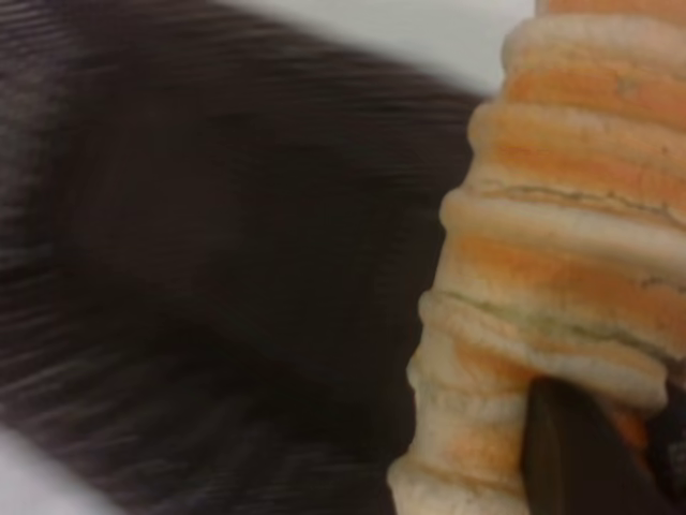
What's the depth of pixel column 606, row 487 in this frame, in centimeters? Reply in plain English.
The distance from the camera to pixel column 606, row 487 is 9 cm.
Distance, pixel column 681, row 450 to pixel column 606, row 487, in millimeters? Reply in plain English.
The vector from pixel column 681, row 450 to pixel column 606, row 487 has a length of 24 mm.
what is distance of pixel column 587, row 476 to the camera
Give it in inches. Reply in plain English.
Pixel column 587, row 476 is at a depth of 4 in.
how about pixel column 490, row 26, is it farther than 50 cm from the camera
No.
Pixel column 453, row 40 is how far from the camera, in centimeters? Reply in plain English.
Pixel column 453, row 40 is at a depth of 31 cm.
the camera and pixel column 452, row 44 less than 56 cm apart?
Yes.
